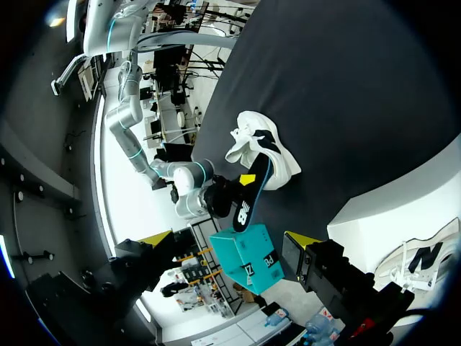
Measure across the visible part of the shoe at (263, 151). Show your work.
True span ~ 22.5 cm
Edge pixels: (235, 129), (293, 175)
Span in the image = sqrt((293 - 235)**2 + (175 - 129)**2) = 74 px
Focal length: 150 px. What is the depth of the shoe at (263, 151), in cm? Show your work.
Distance from the camera = focal length * true span / span in the image = 150 * 22.5 / 74 = 45.6 cm
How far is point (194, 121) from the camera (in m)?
3.197
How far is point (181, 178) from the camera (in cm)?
55.3
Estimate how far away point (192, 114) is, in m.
3.249
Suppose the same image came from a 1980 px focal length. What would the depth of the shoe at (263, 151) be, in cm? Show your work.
Distance from the camera = focal length * true span / span in the image = 1980 * 22.5 / 74 = 602.0 cm
